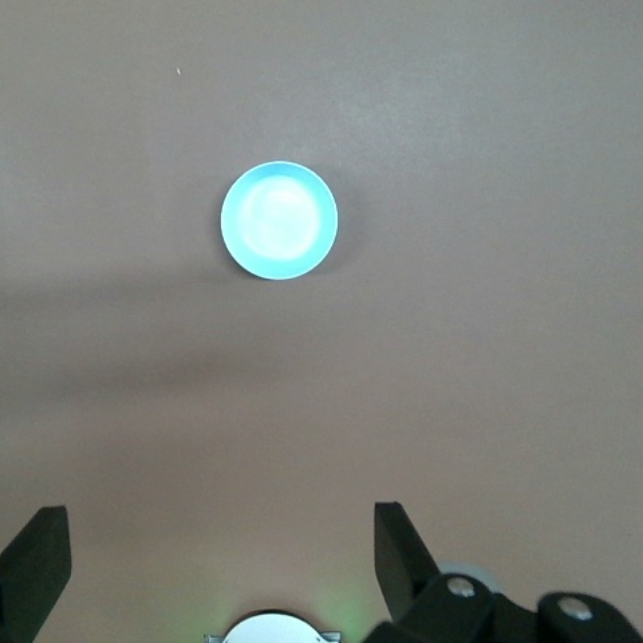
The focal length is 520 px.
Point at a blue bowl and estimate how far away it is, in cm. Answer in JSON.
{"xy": [277, 215], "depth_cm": 55.7}
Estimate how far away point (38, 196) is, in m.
0.576
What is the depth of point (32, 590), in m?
0.125
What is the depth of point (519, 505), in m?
0.638
